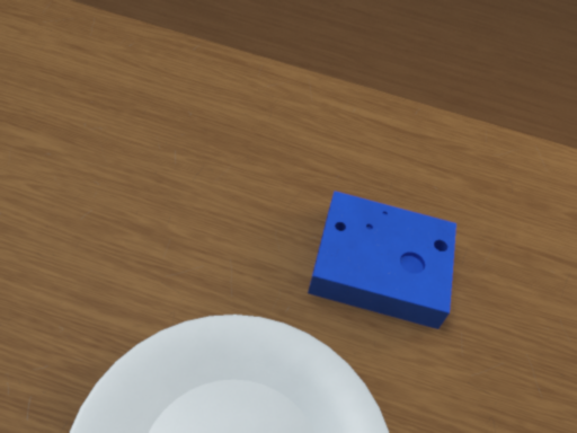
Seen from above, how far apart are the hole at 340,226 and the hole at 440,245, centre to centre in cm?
10.4 centimetres
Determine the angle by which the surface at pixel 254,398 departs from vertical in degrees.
90°
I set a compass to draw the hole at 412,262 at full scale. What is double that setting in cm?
2.6 centimetres
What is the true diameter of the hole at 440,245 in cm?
1.5 centimetres
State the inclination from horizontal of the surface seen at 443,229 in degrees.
0°
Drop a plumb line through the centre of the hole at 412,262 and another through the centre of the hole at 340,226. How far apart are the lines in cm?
8.0 centimetres
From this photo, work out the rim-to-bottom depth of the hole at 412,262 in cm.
0.7 centimetres
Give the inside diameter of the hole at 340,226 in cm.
1.2 centimetres
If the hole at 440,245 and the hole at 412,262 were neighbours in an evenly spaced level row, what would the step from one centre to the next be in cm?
4.0 centimetres
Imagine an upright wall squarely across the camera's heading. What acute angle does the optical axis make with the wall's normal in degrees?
52°
